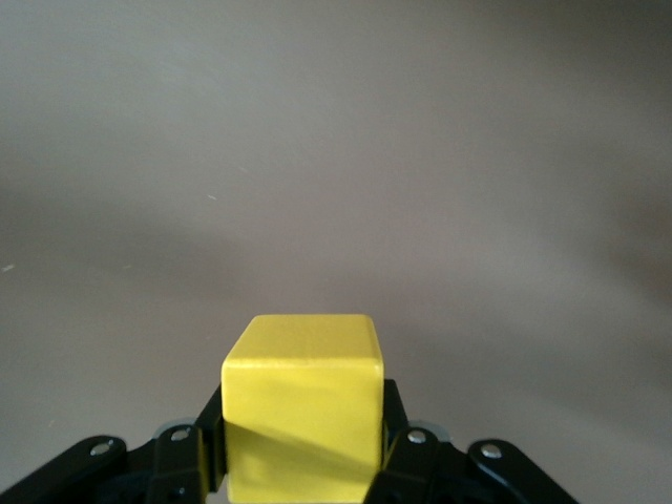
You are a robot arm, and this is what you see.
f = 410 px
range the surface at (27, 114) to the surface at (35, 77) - 3.0 cm.
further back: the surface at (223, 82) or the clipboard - No clipboard in this image.
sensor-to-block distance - 12.8 cm.
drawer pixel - Not found.
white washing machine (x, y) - Not in this picture.
